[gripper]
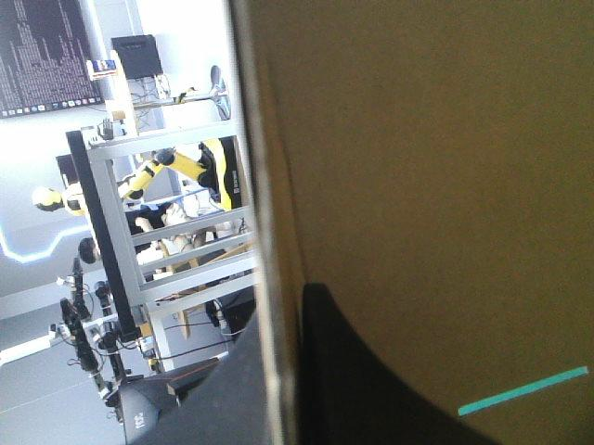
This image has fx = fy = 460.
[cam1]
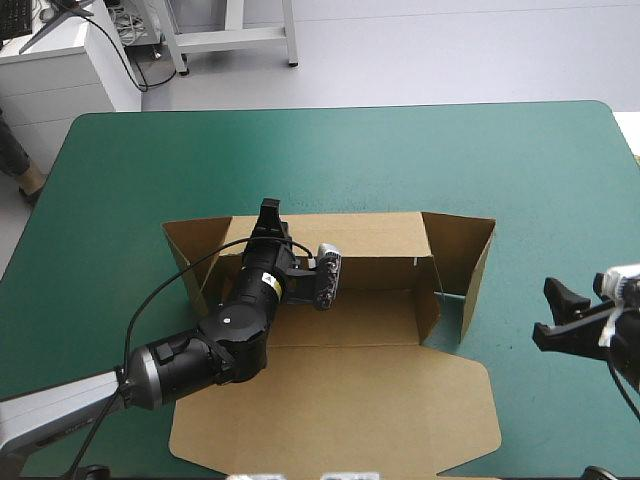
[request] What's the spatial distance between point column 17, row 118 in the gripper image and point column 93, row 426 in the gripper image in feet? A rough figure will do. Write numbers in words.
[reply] nine feet
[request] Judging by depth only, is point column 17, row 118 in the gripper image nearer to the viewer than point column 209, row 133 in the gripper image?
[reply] no
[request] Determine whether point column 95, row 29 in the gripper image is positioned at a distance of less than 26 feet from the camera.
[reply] yes
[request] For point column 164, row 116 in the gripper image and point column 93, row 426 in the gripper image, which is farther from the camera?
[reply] point column 164, row 116 in the gripper image
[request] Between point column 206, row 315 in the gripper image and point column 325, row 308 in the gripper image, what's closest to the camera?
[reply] point column 325, row 308 in the gripper image
